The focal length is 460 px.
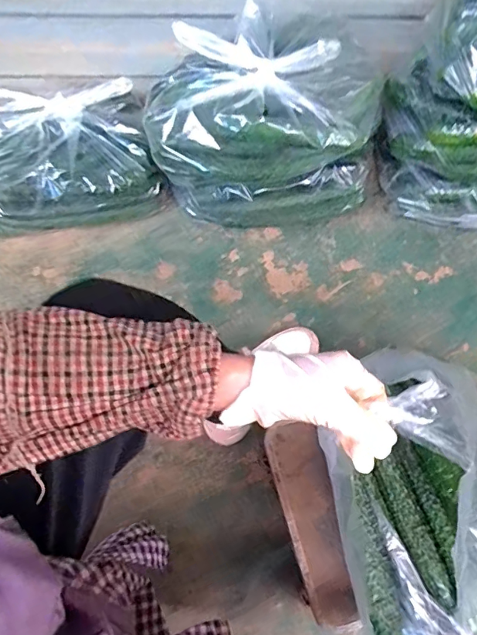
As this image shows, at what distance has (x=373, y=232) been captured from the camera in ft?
3.157

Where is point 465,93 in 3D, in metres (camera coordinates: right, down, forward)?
(0.337, -0.318, 0.715)

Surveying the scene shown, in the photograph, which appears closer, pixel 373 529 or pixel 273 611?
pixel 373 529

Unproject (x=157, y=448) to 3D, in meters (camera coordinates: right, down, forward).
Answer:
(-0.140, 0.235, 0.790)

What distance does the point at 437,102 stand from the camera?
79.4 cm

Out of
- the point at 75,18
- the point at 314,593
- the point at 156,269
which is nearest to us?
the point at 314,593

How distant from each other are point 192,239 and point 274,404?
2.500 feet

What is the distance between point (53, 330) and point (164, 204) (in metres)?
0.761

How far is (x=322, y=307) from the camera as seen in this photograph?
2.940 ft

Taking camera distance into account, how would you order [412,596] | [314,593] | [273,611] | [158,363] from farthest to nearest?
[273,611]
[314,593]
[412,596]
[158,363]

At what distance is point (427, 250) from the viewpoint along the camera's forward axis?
94.0cm

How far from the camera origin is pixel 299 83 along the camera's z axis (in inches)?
32.25

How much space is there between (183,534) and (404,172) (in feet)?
2.554

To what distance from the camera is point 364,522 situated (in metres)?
0.510

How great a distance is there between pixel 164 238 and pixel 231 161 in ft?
0.834

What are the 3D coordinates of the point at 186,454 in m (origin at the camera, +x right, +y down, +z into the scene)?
(-0.089, 0.245, 0.782)

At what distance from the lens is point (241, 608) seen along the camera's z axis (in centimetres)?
64.9

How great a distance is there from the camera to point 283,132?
29.88 inches

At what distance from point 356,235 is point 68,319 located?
750 mm

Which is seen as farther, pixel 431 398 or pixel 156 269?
pixel 156 269

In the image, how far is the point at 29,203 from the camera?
96.1 cm

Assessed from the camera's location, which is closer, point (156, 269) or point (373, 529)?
point (373, 529)

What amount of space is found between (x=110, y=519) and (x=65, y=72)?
3.401 feet
